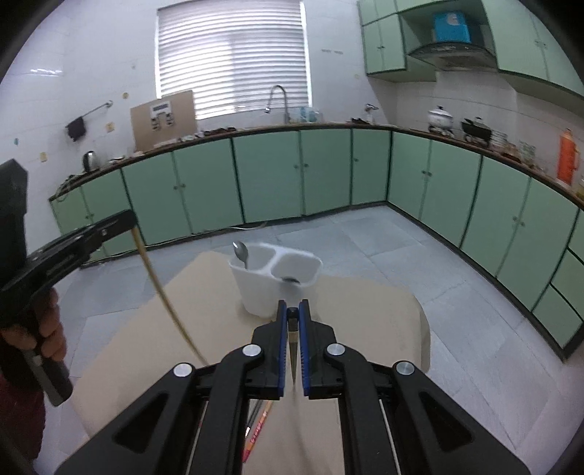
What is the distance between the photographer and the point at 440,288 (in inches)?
43.19

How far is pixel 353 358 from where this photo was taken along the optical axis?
0.07 metres

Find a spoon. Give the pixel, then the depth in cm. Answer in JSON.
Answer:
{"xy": [240, 251], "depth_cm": 39.1}

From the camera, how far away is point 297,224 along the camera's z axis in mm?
1827

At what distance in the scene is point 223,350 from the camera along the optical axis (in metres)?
0.35

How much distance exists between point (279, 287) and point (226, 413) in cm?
28.9

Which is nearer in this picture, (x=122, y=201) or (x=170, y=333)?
(x=170, y=333)

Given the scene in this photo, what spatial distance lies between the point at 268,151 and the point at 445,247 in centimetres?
151.7

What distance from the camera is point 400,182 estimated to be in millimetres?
1799

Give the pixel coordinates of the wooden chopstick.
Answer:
[160,288]

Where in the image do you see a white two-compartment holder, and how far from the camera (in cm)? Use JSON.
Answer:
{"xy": [255, 288], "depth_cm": 36.9}

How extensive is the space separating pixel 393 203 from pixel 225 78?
2.01 meters

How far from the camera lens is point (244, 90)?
5.469ft

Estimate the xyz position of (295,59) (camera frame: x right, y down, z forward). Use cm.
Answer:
(4.2, -184.6, 160.6)

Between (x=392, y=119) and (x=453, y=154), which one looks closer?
(x=453, y=154)

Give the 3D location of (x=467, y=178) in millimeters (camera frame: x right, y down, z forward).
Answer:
(1165, -462, 1088)

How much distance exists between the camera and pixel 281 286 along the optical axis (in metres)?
0.33

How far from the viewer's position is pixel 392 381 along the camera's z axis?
0.199 ft

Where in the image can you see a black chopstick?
(292, 350)

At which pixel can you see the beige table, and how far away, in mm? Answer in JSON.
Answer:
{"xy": [365, 322], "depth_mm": 391}

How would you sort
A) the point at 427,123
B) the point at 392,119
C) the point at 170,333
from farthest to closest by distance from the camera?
the point at 392,119
the point at 427,123
the point at 170,333

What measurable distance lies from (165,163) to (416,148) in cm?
193.0
